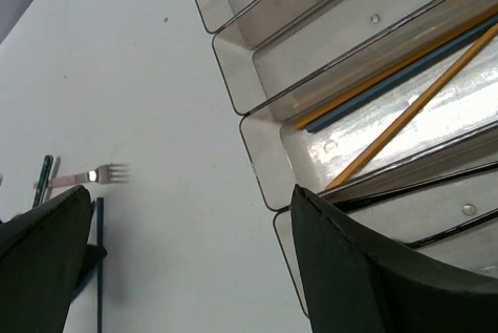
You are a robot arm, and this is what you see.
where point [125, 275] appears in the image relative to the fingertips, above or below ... Below
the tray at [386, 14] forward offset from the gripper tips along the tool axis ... 19.9 cm
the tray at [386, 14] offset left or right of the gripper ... Right by 14.3 cm
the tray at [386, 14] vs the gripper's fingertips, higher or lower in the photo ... Higher
